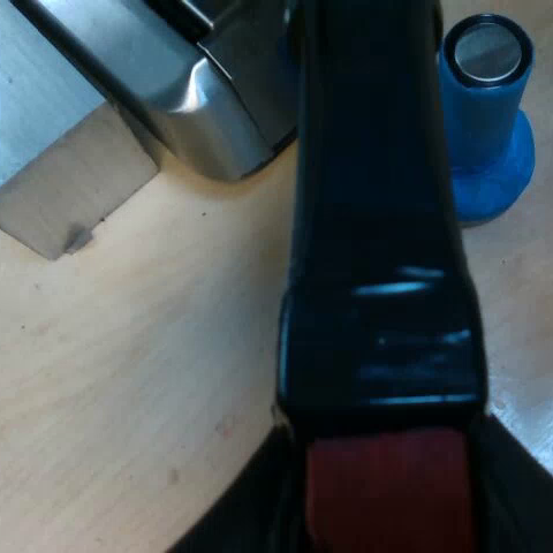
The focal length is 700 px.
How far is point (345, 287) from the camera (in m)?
0.088
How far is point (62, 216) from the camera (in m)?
0.238
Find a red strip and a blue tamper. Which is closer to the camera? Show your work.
Red strip: pixel (386, 492), depth ≈ 8.2 cm
Blue tamper: pixel (485, 57), depth ≈ 19.2 cm
Depths: 8.2 < 19.2
Closer: red strip
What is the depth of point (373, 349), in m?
0.085
